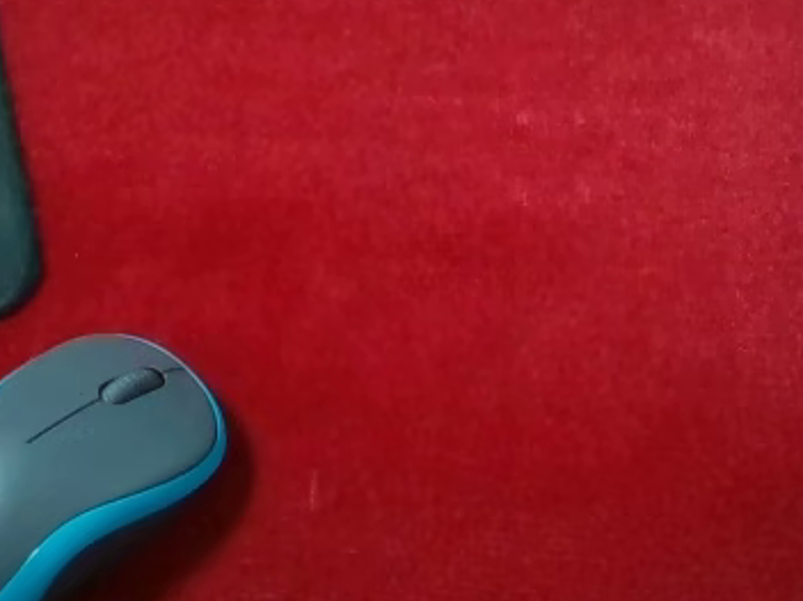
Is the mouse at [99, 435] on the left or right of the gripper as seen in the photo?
left
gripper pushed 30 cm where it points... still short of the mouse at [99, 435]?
no
